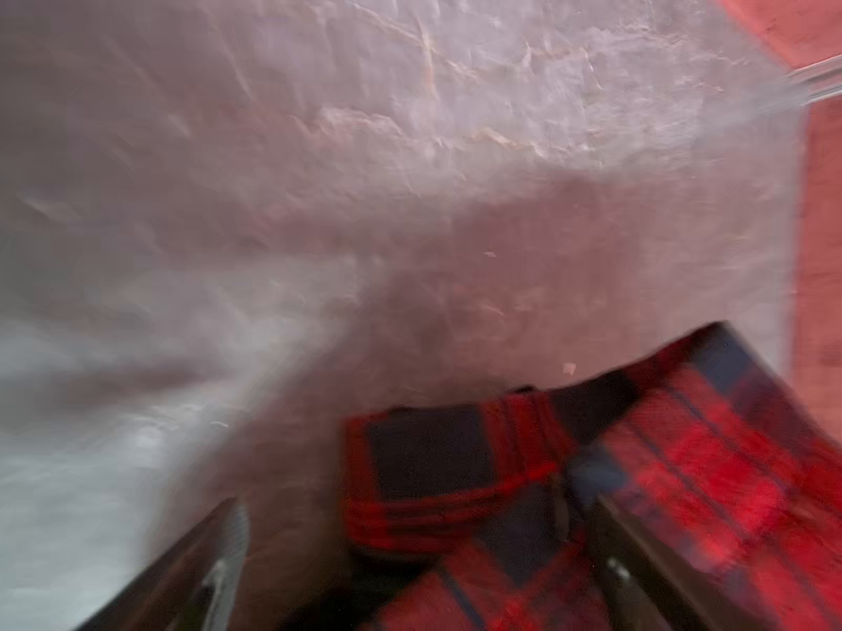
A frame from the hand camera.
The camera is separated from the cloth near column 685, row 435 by one hundred sixteen millimetres.
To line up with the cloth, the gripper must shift right.
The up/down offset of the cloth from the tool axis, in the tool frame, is two millimetres up.
